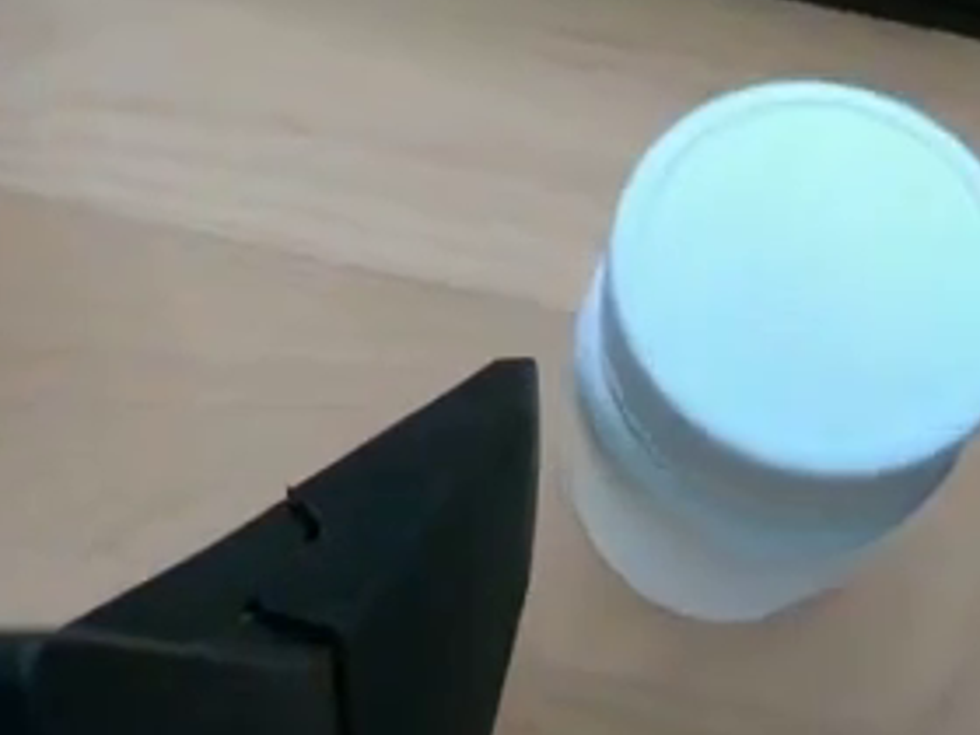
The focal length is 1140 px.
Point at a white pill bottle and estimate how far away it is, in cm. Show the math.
Position in the image: (803, 330)
Opposite edges: (615, 232), (946, 472)
Apparent span = √((946 − 615)² + (472 − 232)²) = 409 px
Physical span ≈ 3.3 cm
Depth = focal length × physical span / apparent span = 1140 × 3.3 / 409 = 9.2 cm
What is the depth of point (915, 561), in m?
0.154
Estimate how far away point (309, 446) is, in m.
0.155
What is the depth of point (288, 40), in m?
0.183
